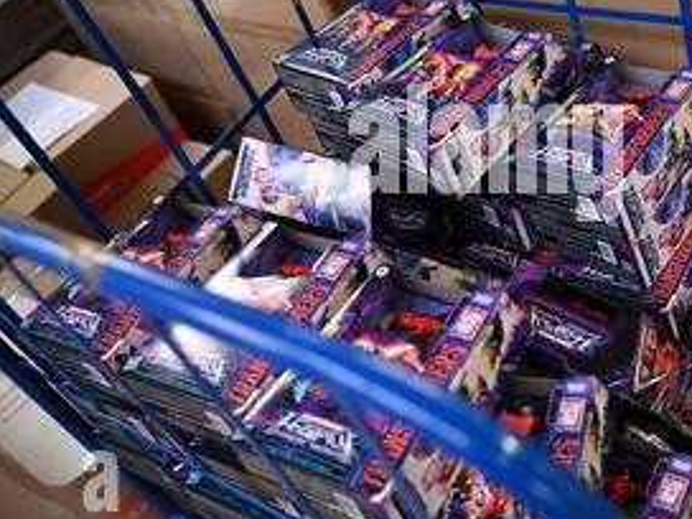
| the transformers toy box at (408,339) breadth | 0.18 meters |
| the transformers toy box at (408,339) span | 0.26 meters |
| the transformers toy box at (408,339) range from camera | 1.27 meters |
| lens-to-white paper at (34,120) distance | 2.01 meters |
